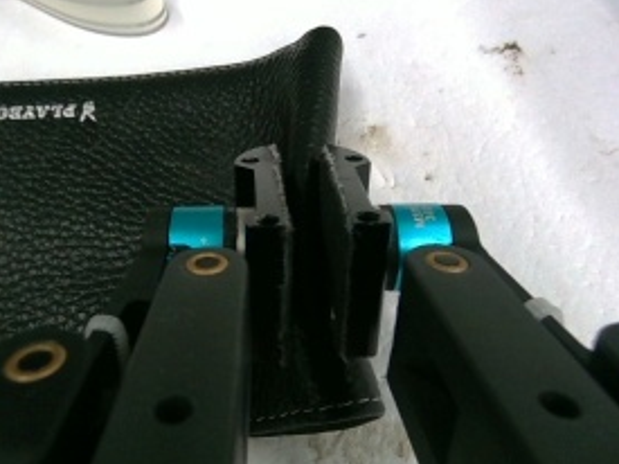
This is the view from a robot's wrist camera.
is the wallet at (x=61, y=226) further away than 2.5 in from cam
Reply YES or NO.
YES
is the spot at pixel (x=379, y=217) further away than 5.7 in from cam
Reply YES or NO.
NO
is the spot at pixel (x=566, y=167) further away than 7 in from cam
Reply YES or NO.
NO
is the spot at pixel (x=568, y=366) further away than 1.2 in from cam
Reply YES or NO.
YES
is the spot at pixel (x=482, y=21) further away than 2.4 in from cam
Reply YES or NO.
YES
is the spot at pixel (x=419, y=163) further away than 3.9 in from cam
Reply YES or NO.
YES
